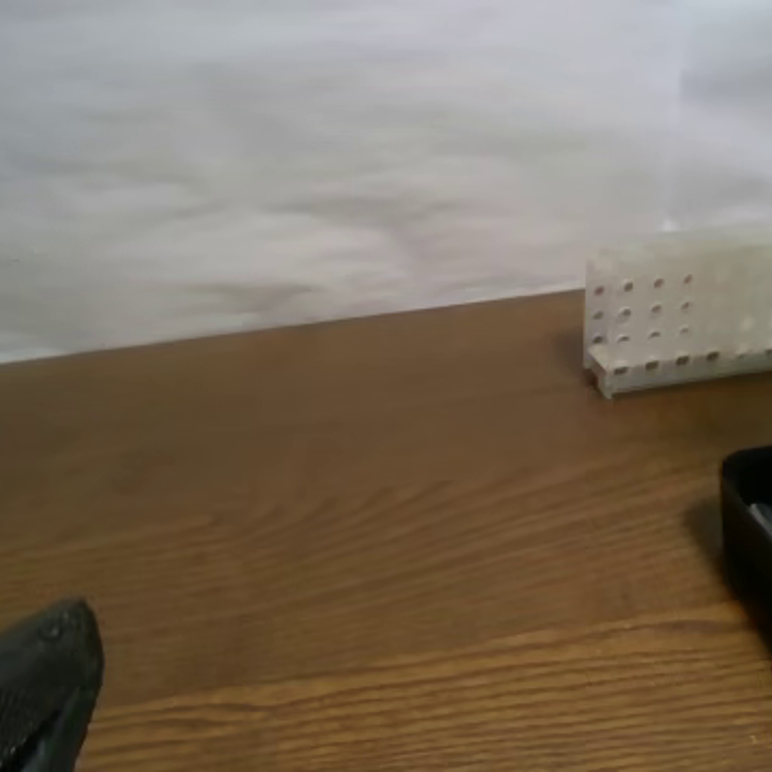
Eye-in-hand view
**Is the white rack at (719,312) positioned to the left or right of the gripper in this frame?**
Right

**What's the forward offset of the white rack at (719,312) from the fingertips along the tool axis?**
375 millimetres

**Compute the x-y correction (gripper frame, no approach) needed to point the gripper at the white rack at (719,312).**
Right 180 millimetres; down 87 millimetres

